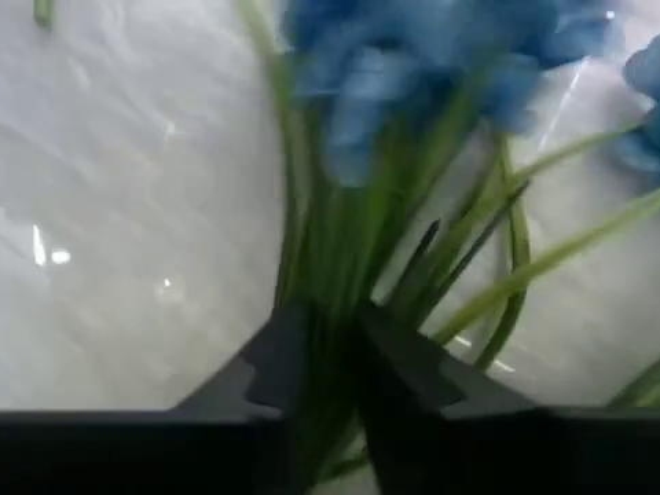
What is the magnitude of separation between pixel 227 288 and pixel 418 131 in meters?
0.07

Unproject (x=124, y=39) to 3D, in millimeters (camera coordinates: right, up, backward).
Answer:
(-69, 70, -142)

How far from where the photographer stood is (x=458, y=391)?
0.07 m

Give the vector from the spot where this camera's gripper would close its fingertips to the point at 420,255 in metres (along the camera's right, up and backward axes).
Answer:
(0.022, 0.015, -0.009)

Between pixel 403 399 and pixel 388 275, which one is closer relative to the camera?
pixel 403 399

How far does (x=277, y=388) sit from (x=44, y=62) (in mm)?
145

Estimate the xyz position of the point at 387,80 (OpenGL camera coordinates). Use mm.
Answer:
(13, 39, -106)

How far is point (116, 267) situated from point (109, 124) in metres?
0.05

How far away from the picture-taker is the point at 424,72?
0.11 meters

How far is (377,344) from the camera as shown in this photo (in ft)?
0.27

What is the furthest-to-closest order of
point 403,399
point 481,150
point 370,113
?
point 481,150 → point 370,113 → point 403,399

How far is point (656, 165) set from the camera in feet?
0.39

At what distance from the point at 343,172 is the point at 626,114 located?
0.08 meters

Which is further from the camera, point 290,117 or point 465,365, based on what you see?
point 290,117

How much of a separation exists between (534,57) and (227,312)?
0.10 meters

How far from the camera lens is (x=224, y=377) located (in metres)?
0.07

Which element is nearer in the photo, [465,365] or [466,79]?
[465,365]

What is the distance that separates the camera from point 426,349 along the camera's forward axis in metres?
0.08

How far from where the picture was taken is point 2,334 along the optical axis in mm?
120

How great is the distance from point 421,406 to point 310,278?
53 millimetres

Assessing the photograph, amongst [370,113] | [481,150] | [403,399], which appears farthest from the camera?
[481,150]

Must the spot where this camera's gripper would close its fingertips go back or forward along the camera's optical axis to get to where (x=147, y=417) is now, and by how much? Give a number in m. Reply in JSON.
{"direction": "back", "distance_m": 0.076}

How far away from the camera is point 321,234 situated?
0.11m

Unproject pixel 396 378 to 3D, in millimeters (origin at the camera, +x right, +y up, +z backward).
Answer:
(10, -21, -72)

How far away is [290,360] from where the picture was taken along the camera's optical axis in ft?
0.23

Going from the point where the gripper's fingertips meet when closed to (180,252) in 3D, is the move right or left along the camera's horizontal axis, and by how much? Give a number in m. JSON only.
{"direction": "left", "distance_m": 0.044}

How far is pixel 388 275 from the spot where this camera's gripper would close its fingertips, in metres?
0.02
